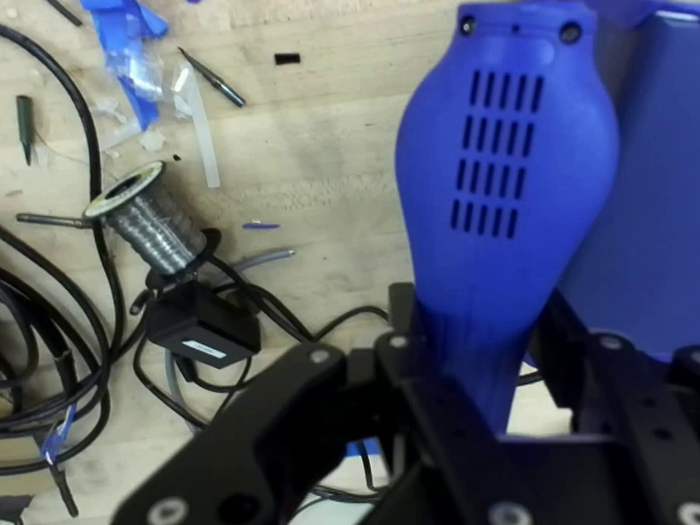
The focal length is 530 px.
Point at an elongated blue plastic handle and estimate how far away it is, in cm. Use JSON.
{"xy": [508, 126], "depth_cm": 12.1}
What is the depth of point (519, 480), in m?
0.076
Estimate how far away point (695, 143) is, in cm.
17.5
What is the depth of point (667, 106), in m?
0.168
